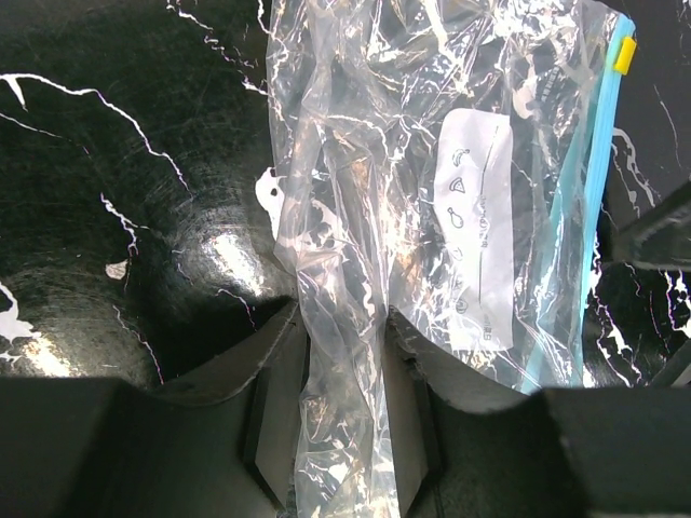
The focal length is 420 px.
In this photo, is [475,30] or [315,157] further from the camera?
[475,30]

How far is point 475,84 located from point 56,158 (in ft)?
0.532

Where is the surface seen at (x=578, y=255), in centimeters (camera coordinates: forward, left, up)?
(21.2, -11.7, 0.4)

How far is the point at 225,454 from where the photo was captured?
0.212 feet

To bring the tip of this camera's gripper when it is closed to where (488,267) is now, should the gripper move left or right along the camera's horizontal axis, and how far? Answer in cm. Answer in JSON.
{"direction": "right", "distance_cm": 6.5}

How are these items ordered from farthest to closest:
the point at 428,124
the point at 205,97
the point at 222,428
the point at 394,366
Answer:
the point at 428,124 → the point at 205,97 → the point at 394,366 → the point at 222,428

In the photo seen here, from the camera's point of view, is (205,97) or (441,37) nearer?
(205,97)

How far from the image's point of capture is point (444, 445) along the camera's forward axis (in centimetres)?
6.1

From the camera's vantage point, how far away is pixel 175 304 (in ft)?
0.447

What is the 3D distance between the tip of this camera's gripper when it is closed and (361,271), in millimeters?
22

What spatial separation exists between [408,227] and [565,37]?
134mm

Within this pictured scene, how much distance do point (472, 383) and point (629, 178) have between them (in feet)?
0.699

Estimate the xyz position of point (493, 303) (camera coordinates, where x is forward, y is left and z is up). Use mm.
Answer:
(189, -66, -18)

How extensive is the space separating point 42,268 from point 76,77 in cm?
5.8

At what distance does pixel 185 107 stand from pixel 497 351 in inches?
6.27

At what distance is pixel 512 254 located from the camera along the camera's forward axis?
194mm

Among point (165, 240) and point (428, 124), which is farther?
point (428, 124)

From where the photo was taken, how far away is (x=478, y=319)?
18.5cm

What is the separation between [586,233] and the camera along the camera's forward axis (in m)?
0.215

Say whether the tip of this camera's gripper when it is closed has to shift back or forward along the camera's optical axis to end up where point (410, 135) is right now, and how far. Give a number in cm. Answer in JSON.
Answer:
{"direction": "forward", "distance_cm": 2.2}

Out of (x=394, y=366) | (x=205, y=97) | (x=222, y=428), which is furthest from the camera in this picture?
(x=205, y=97)

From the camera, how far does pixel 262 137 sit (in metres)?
0.148

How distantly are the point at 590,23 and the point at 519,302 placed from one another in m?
0.150

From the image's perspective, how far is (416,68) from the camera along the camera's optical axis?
17.2 cm

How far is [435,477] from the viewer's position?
0.067m

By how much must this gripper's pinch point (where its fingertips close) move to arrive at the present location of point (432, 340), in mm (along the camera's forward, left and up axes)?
(27, -38, -13)

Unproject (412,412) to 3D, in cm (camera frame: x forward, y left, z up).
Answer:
(8.5, -1.3, -3.0)
